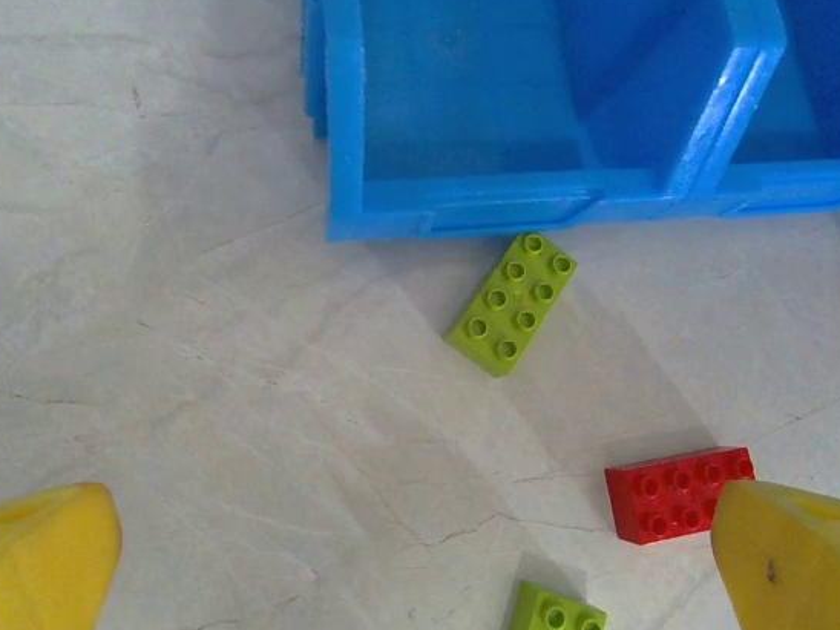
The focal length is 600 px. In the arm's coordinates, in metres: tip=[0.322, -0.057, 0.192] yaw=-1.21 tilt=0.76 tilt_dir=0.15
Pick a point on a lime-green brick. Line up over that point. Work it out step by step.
Lime-green brick: pixel (514, 304)
Going straight down, the gripper lands at: (332, 485)
Gap right in the image ≈ 0.077 m
Gap up in the image ≈ 0.077 m
Image right, in the arm's axes = (cos(yaw), sin(yaw)) = (cos(-1.21), sin(-1.21)) = (0.353, -0.936)
Image up, in the arm's axes = (-sin(yaw), cos(yaw)) = (0.936, 0.353)
Move = gap right × image right + gap up × image up = 0.077 × (0.353, -0.936) + 0.077 × (0.936, 0.353) = (0.099, -0.045) m
Target = tip + move = (0.322, -0.057) + (0.099, -0.045) = (0.421, -0.102) m
Length of the move = √(0.099² + (-0.045)²) = 0.109 m
Lined up before the move (within 0.02 m)? 0.109 ≥ 0.02, so no
